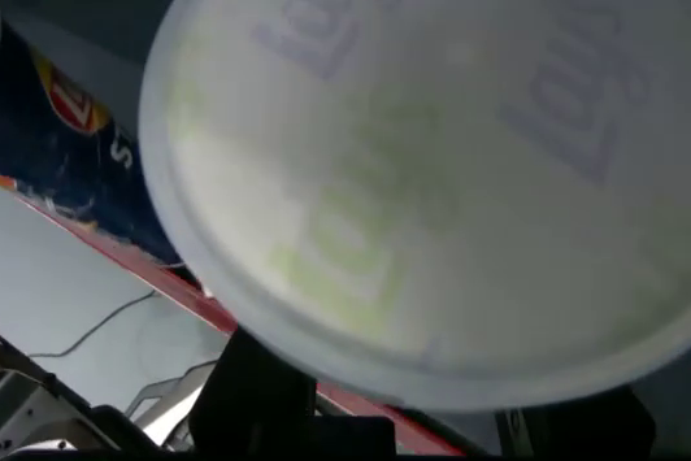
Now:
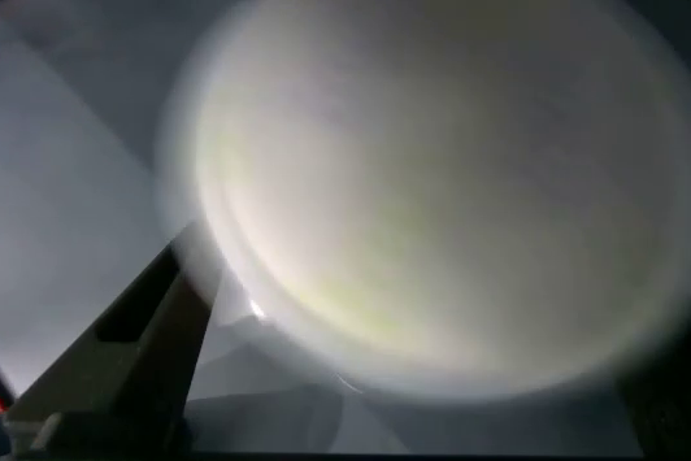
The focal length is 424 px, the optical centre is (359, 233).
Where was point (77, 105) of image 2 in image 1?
[71, 42]
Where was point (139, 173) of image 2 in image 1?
[129, 70]
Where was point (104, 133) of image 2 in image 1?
[96, 54]
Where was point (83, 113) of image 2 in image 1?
[78, 46]
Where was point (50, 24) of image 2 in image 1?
out of view
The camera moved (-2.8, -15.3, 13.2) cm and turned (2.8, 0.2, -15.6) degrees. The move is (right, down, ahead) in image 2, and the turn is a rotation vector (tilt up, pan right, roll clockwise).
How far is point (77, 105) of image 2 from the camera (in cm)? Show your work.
Match in image 1: (71, 42)
Lens distortion: small
Corrected for the turn = (71, 42) rotated by (-2.8, -0.2, 15.6) degrees = (134, -3)
Parallax in y = -3 - 105 = -108 px
Pixels from centre = -3 - 233 = -236 px
Depth = (focal length × move down - pixels from centre × move ahead) / parallax = (424 × (-15.3) - (-236) × 13.2) / (-108) = (-6487.2 - (-3115.2)) / (-108) = -3372 / (-108) = 31.2 cm
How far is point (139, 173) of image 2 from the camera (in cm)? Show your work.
Match in image 1: (129, 70)
Lens distortion: small
Corrected for the turn = (129, 70) rotated by (-2.8, -0.2, 15.6) degrees = (180, 38)
Parallax in y = 38 - 173 = -135 px
Pixels from centre = 38 - 233 = -195 px
Depth = (focal length × move down - pixels from centre × move ahead) / parallax = (424 × (-15.3) - (-195) × 13.2) / (-135) = (-6487.2 - (-2574)) / (-135) = -3913.2 / (-135) = 29.0 cm
